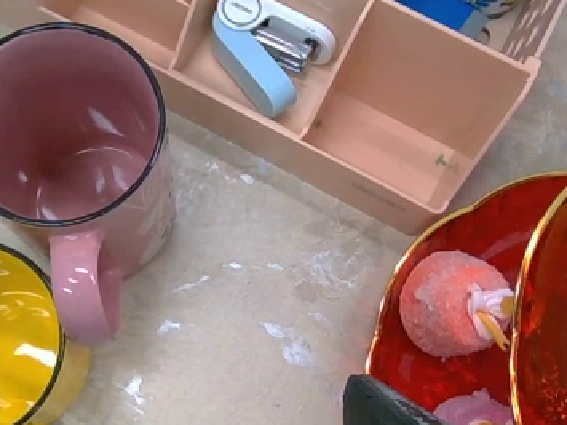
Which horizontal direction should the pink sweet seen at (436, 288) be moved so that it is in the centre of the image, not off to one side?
left
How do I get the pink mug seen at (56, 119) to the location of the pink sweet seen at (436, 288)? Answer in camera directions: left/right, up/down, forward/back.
right by 19cm / down by 8cm / back by 1cm
